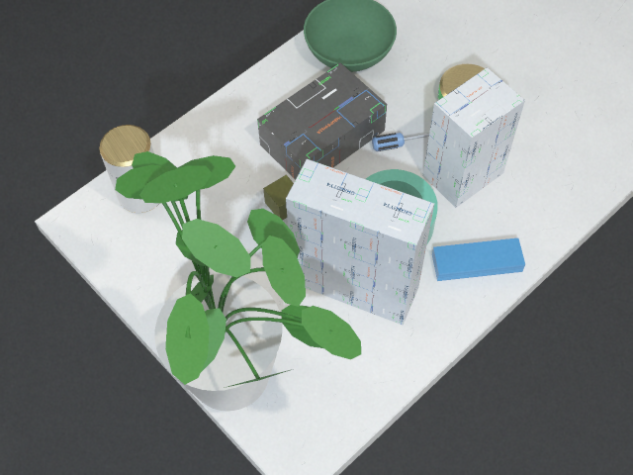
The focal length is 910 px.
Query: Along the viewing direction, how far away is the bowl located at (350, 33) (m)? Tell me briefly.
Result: The depth is 1.42 m.
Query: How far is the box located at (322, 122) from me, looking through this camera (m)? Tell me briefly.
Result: 1.26 m.
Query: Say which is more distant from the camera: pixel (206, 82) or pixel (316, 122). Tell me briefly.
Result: Pixel (206, 82) is deeper.
